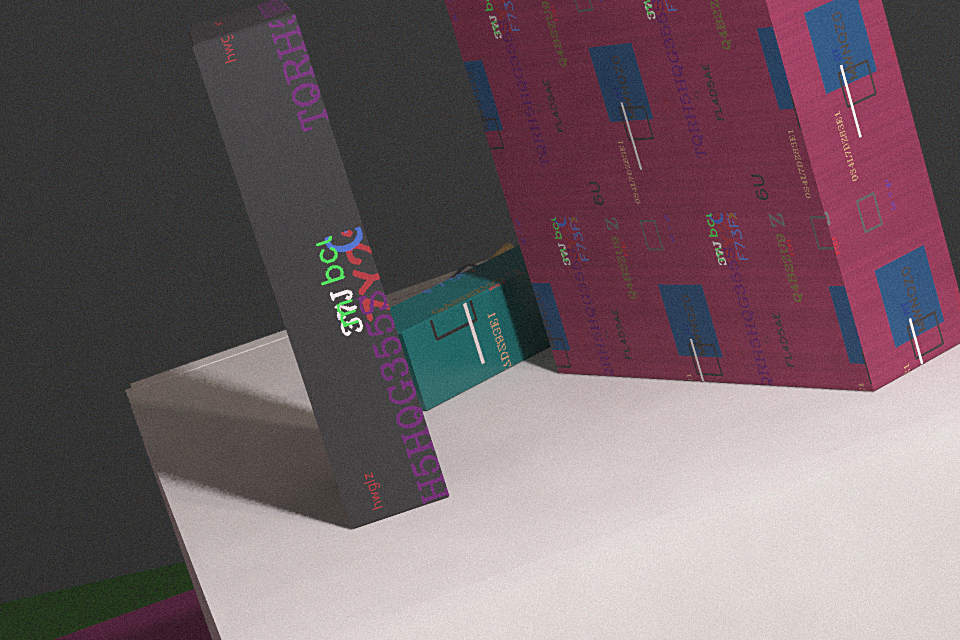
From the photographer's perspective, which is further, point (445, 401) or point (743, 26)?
point (445, 401)

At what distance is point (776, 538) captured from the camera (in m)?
0.86

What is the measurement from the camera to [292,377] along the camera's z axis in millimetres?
1234

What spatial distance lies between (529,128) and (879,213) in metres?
0.17

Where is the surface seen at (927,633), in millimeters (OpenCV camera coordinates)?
(155, 109, 882)

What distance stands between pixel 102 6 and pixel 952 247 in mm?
1449

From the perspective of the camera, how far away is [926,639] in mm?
883

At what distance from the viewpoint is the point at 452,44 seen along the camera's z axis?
413.7 cm

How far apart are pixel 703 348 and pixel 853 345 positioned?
0.09 metres

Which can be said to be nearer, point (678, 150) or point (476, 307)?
point (678, 150)

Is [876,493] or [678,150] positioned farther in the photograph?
[678,150]

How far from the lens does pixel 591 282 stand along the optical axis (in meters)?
1.05

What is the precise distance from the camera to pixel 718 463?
90.9 cm

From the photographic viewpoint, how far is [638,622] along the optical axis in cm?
85.9

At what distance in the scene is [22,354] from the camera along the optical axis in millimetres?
4444

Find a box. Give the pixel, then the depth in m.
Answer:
(318, 260), 0.943 m

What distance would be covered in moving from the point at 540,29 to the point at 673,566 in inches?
9.95

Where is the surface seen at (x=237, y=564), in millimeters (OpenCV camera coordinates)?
(-92, 93, 967)
